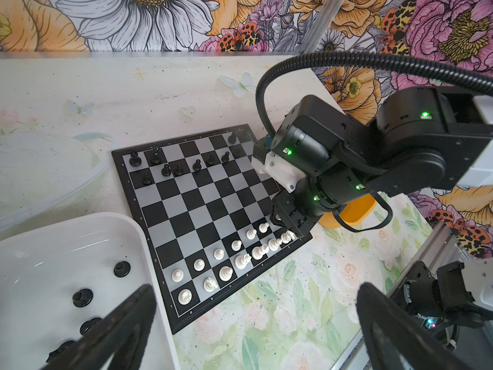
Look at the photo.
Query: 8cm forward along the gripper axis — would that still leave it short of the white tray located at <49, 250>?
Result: Yes
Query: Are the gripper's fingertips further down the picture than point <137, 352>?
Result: No
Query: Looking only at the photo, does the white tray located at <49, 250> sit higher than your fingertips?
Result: Yes
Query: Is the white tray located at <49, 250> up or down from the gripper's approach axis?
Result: Down
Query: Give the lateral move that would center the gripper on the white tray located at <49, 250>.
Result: 26.2cm to the left
